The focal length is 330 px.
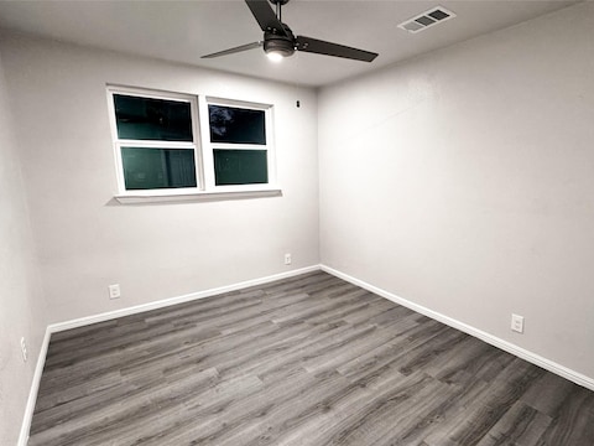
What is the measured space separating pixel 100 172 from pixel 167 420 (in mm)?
2206

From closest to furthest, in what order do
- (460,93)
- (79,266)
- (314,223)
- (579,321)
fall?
(579,321)
(460,93)
(79,266)
(314,223)

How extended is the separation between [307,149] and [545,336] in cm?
318

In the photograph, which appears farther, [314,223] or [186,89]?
[314,223]

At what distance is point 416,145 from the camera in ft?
9.93

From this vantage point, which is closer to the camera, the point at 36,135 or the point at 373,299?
the point at 36,135

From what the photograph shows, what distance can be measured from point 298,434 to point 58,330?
8.18 feet

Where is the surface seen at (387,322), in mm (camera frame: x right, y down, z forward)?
(871, 942, 3046)

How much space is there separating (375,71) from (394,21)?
1.16m

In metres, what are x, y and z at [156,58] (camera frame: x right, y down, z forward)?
(-1.29, -1.53, 3.22)

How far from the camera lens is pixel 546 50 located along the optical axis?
6.72ft

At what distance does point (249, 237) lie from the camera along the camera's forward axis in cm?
403

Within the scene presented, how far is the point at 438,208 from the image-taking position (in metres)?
2.90

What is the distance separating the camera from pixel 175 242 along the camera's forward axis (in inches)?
141

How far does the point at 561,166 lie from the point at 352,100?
7.41 feet

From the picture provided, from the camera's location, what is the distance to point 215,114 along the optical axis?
378 cm

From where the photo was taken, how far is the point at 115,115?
325 centimetres

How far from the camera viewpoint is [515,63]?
222cm

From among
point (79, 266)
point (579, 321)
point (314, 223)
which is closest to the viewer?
point (579, 321)

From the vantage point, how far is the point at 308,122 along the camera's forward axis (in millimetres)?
4234

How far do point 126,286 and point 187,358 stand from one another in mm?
1193

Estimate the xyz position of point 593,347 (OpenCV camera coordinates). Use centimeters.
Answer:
(196, 82, 200)

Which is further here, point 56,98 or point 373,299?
point 373,299
